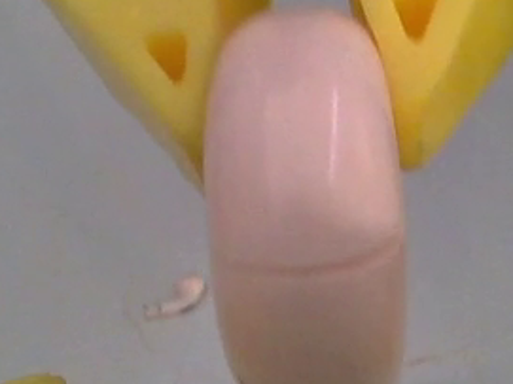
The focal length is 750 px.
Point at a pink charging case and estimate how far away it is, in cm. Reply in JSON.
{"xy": [303, 176], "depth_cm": 6.8}
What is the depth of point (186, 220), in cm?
40.8
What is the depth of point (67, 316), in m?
0.377
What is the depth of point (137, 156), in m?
0.450
